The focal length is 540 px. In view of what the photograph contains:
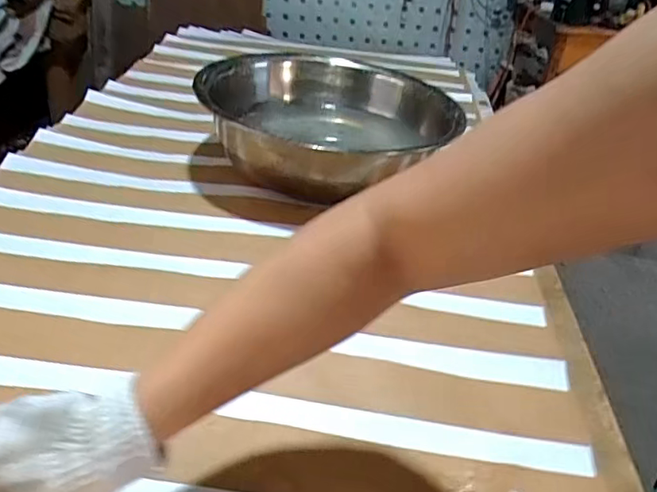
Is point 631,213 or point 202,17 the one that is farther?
point 202,17

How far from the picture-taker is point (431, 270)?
29.7cm

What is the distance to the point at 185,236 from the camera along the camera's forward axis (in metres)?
0.645

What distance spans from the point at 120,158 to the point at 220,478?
53.7 cm

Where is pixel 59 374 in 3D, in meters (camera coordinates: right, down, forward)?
(-0.223, 0.107, 0.450)

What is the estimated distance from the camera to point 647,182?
0.227 m

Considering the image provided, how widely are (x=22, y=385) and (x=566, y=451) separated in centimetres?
44.4

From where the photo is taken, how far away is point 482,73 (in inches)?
99.85

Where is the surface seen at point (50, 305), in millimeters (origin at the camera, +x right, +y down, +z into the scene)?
(-263, 57, 514)

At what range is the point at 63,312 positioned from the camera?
0.510 metres

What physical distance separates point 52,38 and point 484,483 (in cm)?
224.0

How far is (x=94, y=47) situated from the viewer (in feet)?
7.229

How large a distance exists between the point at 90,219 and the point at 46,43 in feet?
5.758

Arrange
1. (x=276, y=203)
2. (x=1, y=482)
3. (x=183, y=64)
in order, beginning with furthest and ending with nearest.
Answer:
(x=183, y=64), (x=276, y=203), (x=1, y=482)

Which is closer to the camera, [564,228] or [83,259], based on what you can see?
[564,228]

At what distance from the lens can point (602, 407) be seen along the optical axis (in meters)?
0.745

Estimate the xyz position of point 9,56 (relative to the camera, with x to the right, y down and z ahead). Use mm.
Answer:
(-1081, -643, 1843)

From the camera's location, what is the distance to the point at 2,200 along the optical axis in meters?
0.654

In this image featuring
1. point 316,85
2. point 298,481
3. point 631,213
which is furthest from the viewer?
point 316,85

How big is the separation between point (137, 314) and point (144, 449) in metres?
0.233

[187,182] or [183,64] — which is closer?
[187,182]

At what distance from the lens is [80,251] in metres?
0.593

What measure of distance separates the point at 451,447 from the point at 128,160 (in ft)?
1.952
